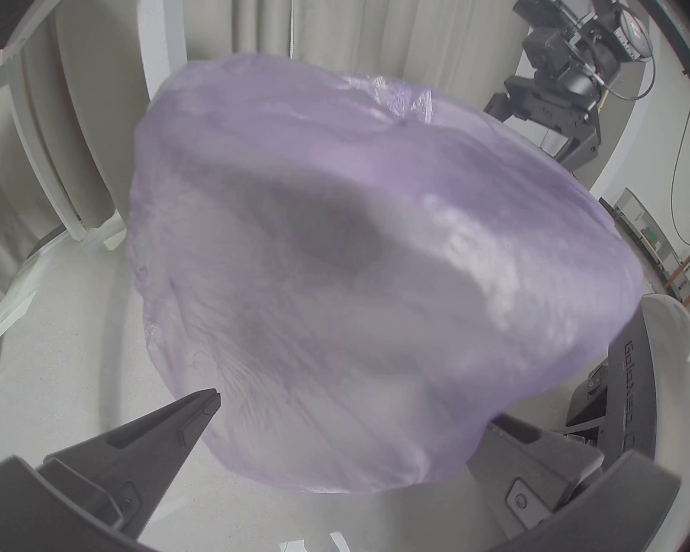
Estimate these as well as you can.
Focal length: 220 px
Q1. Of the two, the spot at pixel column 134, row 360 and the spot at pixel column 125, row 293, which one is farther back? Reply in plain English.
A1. Of the spot at pixel column 134, row 360 and the spot at pixel column 125, row 293, the one with the larger depth is the spot at pixel column 125, row 293.

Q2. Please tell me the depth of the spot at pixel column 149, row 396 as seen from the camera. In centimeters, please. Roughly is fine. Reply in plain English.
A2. Relative to the camera, the spot at pixel column 149, row 396 sits at a depth of 17 centimeters.

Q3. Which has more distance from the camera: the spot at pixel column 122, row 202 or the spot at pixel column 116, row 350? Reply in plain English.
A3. Seen from the camera, of the spot at pixel column 116, row 350 and the spot at pixel column 122, row 202 the further one is the spot at pixel column 122, row 202.

